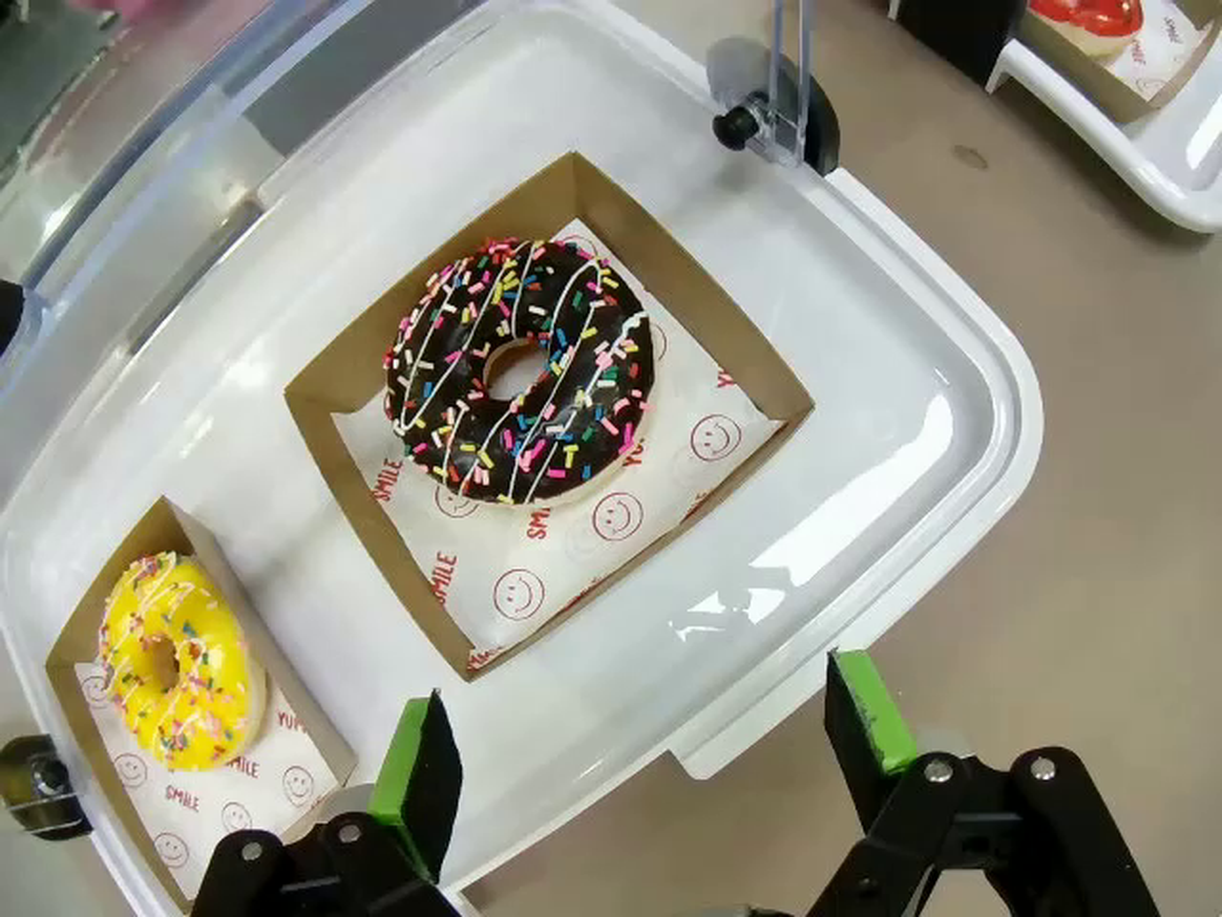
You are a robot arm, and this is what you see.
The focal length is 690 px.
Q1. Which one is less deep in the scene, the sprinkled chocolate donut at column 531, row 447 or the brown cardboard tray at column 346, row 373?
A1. The sprinkled chocolate donut sits closer.

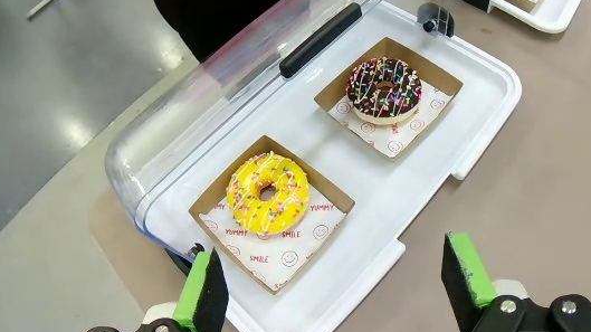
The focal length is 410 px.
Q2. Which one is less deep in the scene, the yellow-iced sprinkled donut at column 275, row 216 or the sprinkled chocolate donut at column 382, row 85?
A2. The yellow-iced sprinkled donut sits closer.

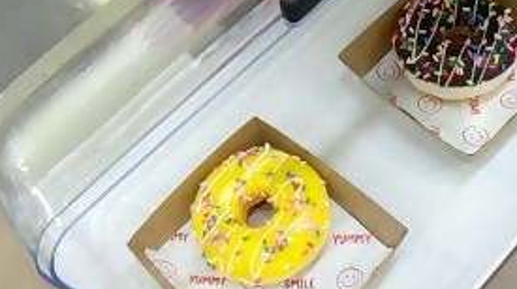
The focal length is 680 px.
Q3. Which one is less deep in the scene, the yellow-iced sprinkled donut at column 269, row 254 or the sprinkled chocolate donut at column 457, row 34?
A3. The yellow-iced sprinkled donut sits closer.

